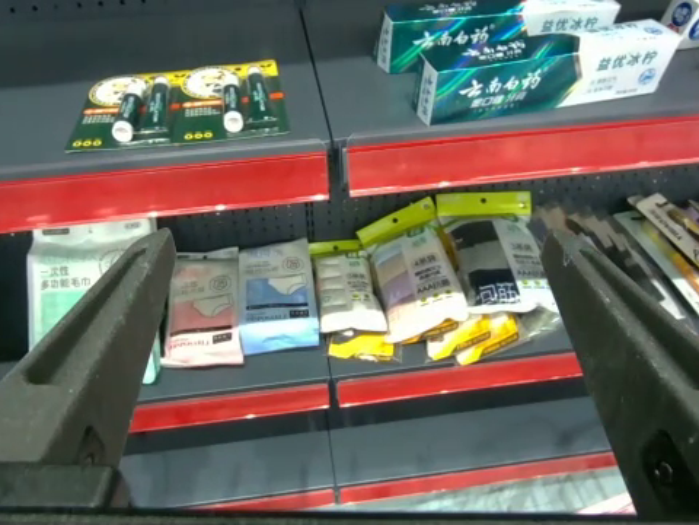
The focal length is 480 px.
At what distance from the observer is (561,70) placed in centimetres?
40.0

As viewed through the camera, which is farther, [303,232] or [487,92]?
[303,232]

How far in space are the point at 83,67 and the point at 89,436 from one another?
50.4cm

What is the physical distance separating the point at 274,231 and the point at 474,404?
56.9cm

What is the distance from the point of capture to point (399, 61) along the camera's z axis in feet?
1.477

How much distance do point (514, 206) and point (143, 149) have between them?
605 millimetres

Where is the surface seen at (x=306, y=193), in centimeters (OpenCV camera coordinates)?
(-3.6, -5.6, 38.8)

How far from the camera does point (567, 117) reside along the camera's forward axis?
0.413 meters

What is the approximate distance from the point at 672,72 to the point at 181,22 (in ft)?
1.681

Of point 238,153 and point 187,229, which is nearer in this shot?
point 238,153

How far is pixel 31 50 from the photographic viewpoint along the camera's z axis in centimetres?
49.1

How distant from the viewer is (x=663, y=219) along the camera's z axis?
0.875 metres

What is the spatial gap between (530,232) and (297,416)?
0.595m

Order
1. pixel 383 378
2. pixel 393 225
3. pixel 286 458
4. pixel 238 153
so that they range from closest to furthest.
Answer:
pixel 238 153, pixel 383 378, pixel 393 225, pixel 286 458

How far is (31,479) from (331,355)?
67.1 cm

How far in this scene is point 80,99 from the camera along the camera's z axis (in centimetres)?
42.6

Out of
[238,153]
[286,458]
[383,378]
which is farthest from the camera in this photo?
[286,458]

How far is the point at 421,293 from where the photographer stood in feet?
2.329

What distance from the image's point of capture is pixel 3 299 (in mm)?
766

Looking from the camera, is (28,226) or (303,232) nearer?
(28,226)

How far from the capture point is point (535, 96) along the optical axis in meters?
0.410

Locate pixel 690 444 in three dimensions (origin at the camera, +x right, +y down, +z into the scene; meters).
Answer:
(0.050, 0.027, 0.075)

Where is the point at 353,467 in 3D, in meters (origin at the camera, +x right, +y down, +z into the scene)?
(0.005, 0.411, 0.973)
